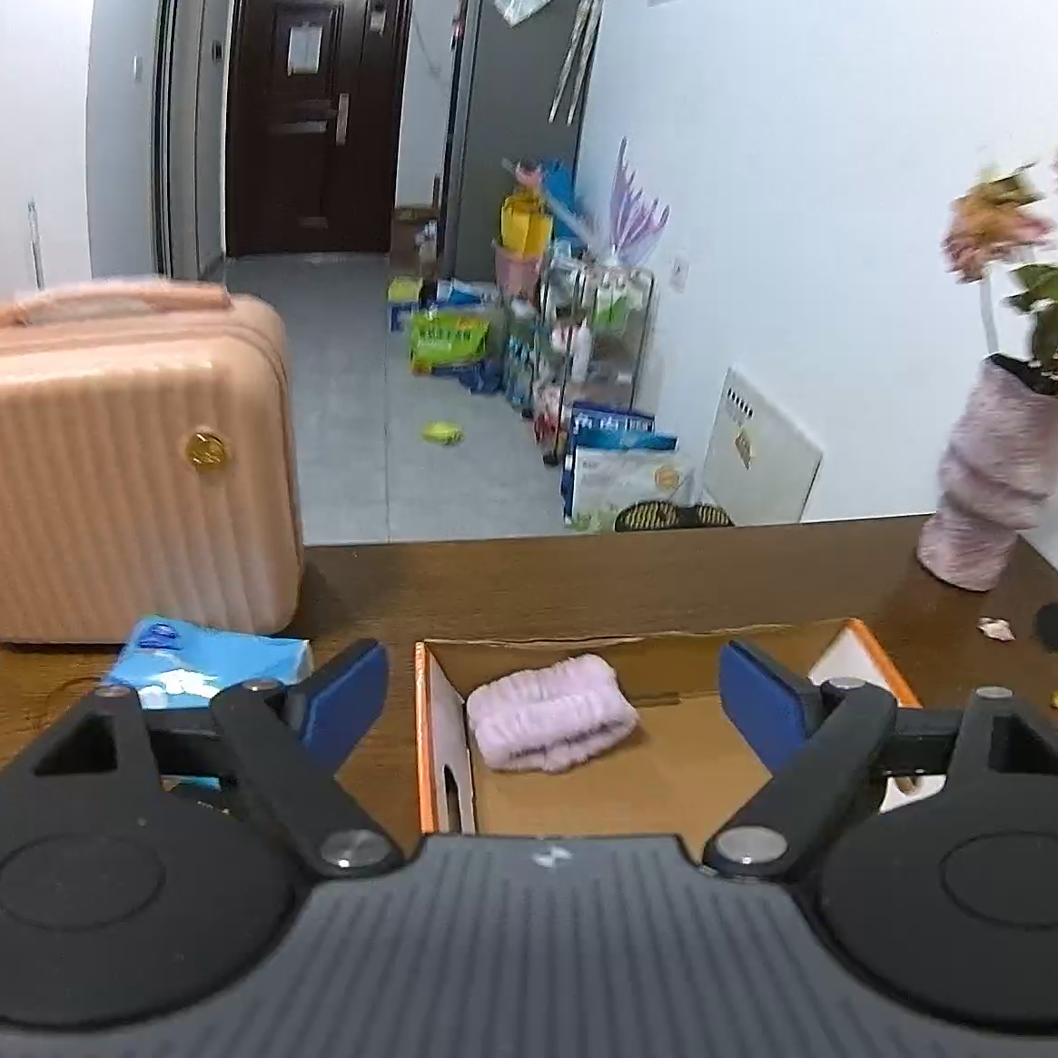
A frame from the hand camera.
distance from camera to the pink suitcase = 350 mm
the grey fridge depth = 2441 mm
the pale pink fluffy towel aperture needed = 97 mm
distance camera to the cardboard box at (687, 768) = 430 mm
